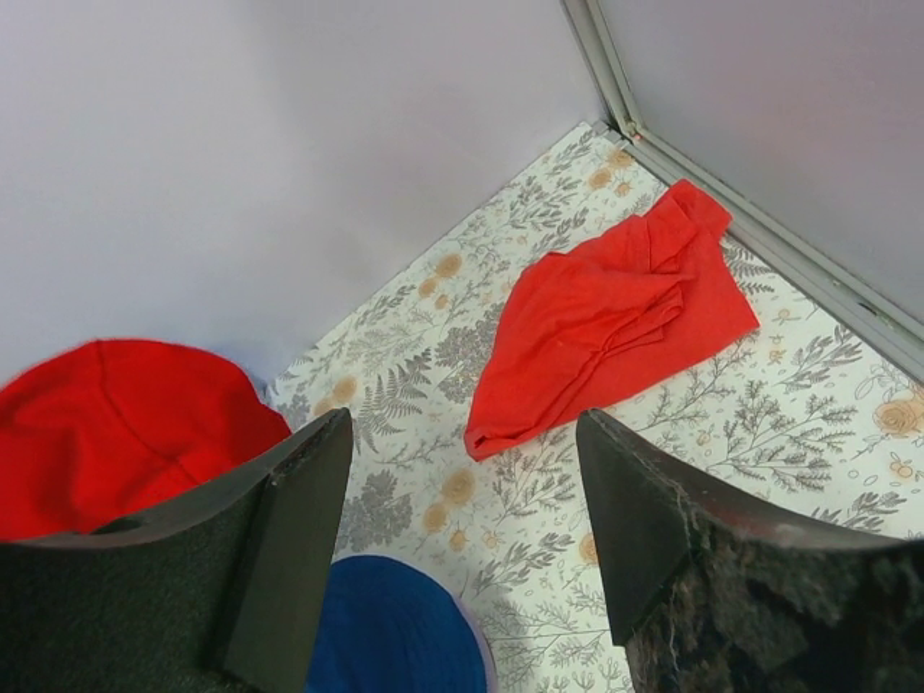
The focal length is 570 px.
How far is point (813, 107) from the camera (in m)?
0.405
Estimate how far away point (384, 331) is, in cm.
76.3
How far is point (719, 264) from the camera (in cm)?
53.6
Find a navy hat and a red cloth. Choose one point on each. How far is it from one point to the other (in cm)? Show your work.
Navy hat: at (393, 631), depth ≈ 40.3 cm
Red cloth: at (604, 318), depth ≈ 55.8 cm
Offset in the image plane ≈ 30.0 cm
Depth offset = 55.8 - 40.3 = 15.5 cm
Straight-line distance = sqrt(offset in the image plane^2 + depth offset^2) = sqrt(30.0^2 + 15.5^2) = 33.8 cm
